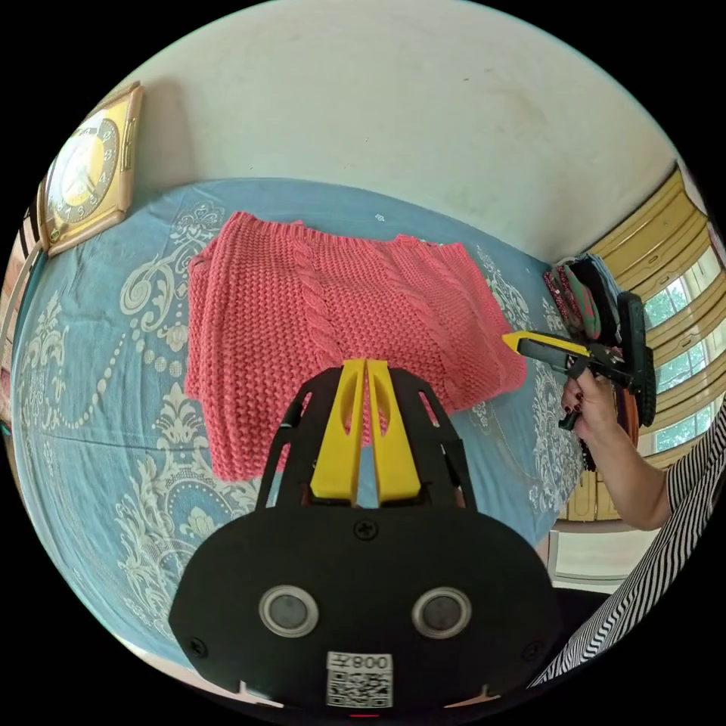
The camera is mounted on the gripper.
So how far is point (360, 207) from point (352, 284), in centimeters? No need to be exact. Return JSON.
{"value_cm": 31}
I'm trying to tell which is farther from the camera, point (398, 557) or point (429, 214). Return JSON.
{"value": "point (429, 214)"}
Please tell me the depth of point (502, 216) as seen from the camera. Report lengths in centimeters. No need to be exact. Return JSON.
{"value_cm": 68}
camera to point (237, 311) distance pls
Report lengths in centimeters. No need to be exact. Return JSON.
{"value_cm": 23}
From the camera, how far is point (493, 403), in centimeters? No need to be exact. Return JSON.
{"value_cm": 41}
